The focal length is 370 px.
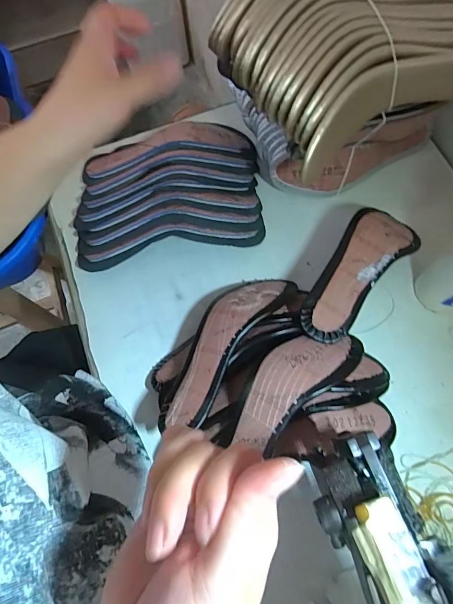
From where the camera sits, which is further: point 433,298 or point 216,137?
point 216,137

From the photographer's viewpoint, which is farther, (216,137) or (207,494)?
(216,137)

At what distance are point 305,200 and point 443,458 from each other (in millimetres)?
333

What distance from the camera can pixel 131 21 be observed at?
321 millimetres

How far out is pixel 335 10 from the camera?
0.313m

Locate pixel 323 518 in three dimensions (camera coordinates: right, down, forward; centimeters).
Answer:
(6.0, 13.4, 22.8)

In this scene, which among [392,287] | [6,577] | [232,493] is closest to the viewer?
[232,493]

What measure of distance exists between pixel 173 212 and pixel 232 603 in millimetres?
374

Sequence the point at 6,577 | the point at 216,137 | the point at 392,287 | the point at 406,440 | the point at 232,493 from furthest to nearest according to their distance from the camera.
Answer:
the point at 216,137, the point at 392,287, the point at 406,440, the point at 6,577, the point at 232,493

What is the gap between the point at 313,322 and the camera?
0.361m

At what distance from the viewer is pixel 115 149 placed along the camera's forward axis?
0.520 meters

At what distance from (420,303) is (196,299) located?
26.2 centimetres

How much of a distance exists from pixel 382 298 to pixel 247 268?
163 mm

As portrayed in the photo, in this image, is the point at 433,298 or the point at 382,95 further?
the point at 433,298

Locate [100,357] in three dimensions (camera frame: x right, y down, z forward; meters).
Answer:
(-0.148, 0.065, 0.432)

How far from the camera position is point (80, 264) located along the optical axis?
18.54 inches

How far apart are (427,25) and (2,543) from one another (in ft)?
1.603

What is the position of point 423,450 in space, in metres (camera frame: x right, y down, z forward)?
(0.205, 0.154, 0.383)

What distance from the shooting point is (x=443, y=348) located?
415 millimetres

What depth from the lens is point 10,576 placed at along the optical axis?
194 millimetres

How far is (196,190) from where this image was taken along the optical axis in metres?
0.445

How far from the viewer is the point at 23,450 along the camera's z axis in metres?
0.216

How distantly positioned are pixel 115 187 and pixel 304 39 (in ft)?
0.894
